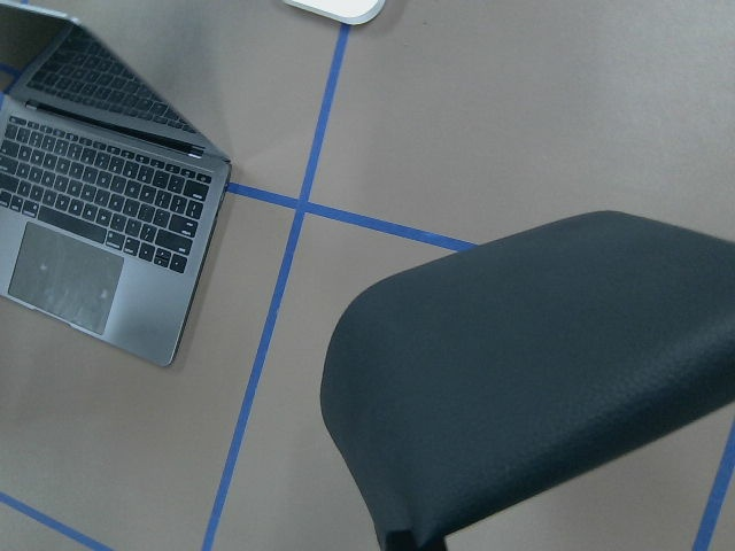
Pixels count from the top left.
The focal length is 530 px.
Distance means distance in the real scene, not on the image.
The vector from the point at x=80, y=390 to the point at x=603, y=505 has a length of 51.5 centimeters.
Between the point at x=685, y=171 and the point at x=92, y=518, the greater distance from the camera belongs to the point at x=92, y=518.
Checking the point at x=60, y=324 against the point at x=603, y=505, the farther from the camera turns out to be the point at x=60, y=324.
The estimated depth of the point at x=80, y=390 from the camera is 56.1 centimeters.
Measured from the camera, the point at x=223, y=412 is 51.6 centimeters away.
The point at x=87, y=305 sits 55.4 centimeters from the camera.
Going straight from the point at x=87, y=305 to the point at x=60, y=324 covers 4.7 centimeters.
